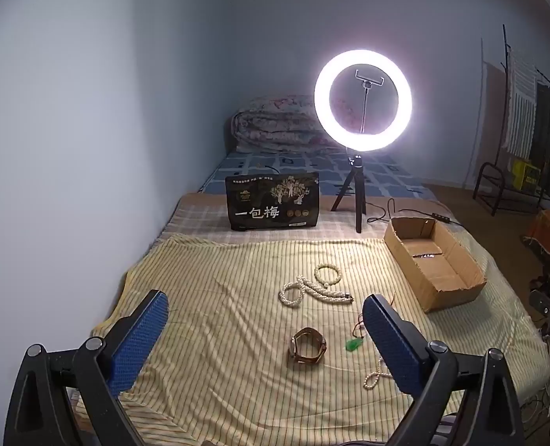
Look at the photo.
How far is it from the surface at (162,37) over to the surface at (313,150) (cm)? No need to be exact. 102 cm
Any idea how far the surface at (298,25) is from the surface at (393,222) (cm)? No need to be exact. 159 cm
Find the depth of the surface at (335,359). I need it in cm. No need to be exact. 33 cm
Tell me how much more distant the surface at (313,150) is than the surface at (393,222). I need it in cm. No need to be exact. 77 cm
